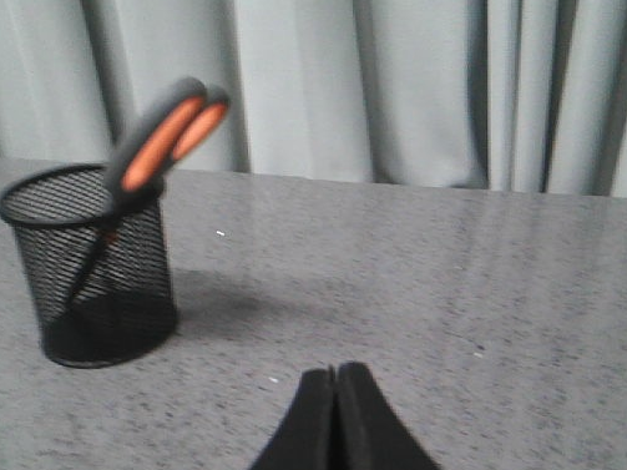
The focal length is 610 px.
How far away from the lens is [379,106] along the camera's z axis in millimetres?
612

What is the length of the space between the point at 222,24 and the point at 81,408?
0.413 m

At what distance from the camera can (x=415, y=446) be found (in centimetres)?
8.2

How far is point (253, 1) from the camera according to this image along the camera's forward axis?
0.572 metres

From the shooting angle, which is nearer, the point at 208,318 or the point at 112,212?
the point at 112,212

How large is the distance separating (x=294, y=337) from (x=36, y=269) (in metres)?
0.150

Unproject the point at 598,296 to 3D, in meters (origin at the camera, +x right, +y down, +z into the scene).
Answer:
(0.192, 0.041, 0.405)

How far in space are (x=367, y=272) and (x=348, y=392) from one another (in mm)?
349

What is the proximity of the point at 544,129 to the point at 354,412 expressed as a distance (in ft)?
1.741

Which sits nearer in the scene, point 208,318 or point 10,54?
point 208,318

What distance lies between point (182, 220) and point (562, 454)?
36.4cm

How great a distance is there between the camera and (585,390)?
0.323 meters

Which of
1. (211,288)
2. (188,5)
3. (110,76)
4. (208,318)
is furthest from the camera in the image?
(110,76)

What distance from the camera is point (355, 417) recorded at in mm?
90

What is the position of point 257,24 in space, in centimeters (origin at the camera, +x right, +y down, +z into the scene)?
(-5.2, -19.7, 58.1)

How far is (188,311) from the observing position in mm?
410

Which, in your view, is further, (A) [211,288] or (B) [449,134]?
(B) [449,134]

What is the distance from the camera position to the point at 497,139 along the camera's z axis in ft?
1.891

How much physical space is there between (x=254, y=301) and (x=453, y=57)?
307mm

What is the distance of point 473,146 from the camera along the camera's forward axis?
1.981ft

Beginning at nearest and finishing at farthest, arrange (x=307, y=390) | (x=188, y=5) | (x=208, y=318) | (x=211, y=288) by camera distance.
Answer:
(x=307, y=390) → (x=208, y=318) → (x=211, y=288) → (x=188, y=5)

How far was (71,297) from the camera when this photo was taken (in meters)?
0.343

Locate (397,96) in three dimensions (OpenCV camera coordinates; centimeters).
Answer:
(8.3, -13.7, 60.4)
